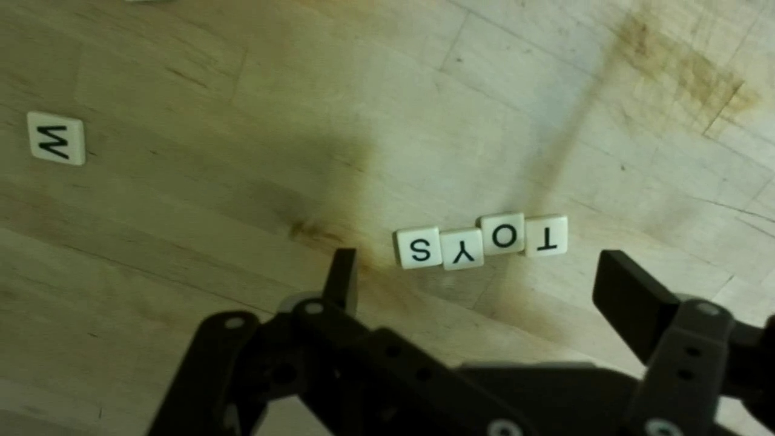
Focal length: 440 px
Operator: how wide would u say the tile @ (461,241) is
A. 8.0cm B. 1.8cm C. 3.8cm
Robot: B
